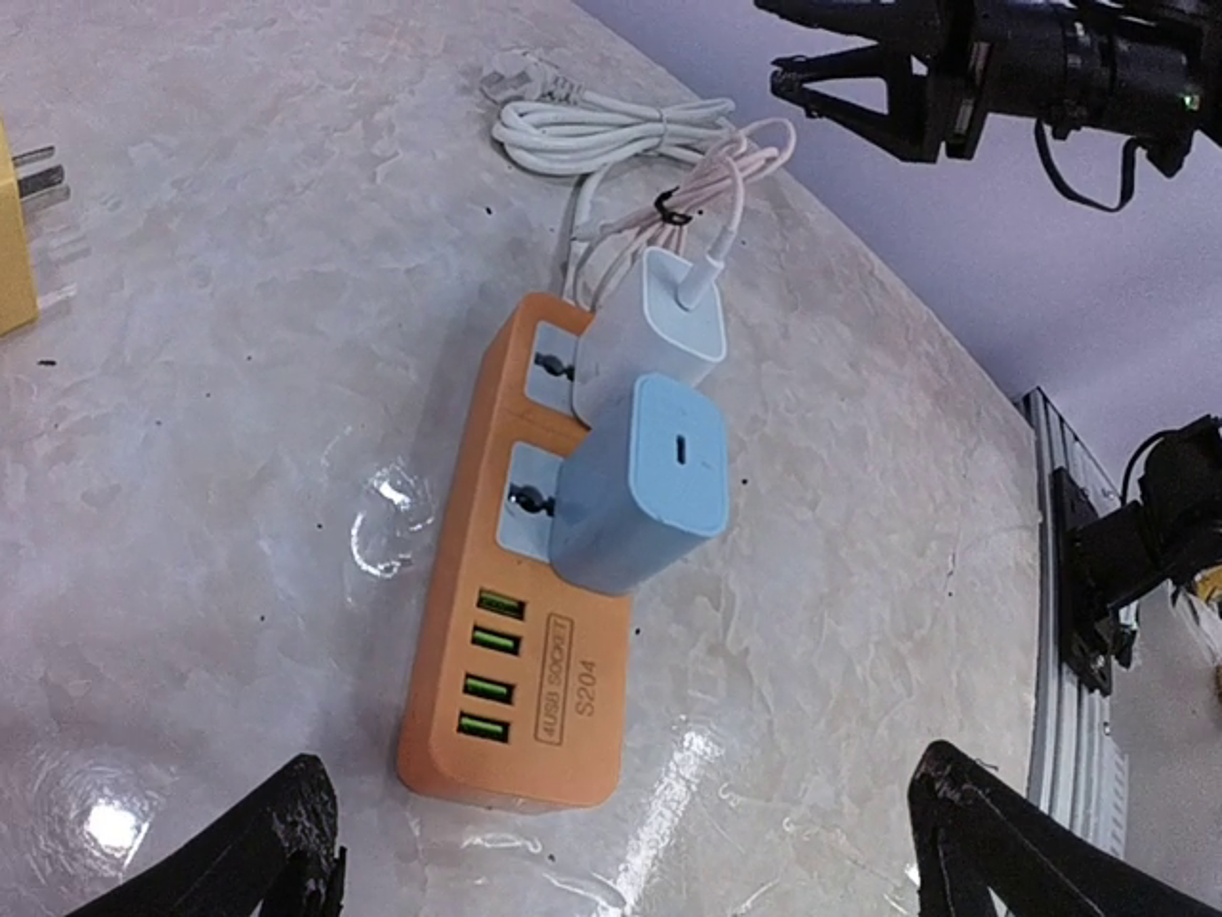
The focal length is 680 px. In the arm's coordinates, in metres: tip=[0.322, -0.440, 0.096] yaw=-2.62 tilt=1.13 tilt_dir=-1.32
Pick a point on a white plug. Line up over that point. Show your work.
White plug: pixel (646, 329)
Where the gripper would land: (458, 819)
Error right in the picture ~ 0.018 m
Error up in the picture ~ 0.117 m
Picture right, in the arm's axes = (cos(yaw), sin(yaw)) = (cos(-2.62), sin(-2.62)) = (-0.867, -0.498)
Picture up, in the arm's axes = (-sin(yaw), cos(yaw)) = (0.498, -0.867)
Move = error right * picture right + error up * picture up = 0.018 * (-0.867, -0.498) + 0.117 * (0.498, -0.867) = (0.043, -0.110) m
Target = tip + move = (0.322, -0.440) + (0.043, -0.110) = (0.365, -0.550) m
Distance to move = sqrt(0.043**2 + (-0.110)**2) = 0.118 m
Lined up to begin with (within 0.02 m)? 0.118 >= 0.02, so no
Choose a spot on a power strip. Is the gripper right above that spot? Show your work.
Power strip: pixel (520, 677)
Where the gripper would land: (458, 819)
Error right in the picture ~ 0.004 m
Error up in the picture ~ 0.033 m
Picture right, in the arm's axes = (cos(yaw), sin(yaw)) = (cos(-2.62), sin(-2.62)) = (-0.867, -0.498)
Picture up, in the arm's axes = (-sin(yaw), cos(yaw)) = (0.498, -0.867)
Move = error right * picture right + error up * picture up = 0.004 * (-0.867, -0.498) + 0.033 * (0.498, -0.867) = (0.013, -0.031) m
Target = tip + move = (0.322, -0.440) + (0.013, -0.031) = (0.335, -0.471) m
Distance to move = sqrt(0.013**2 + (-0.031)**2) = 0.034 m
Lined up (within 0.02 m)? 0.034 >= 0.02, so no
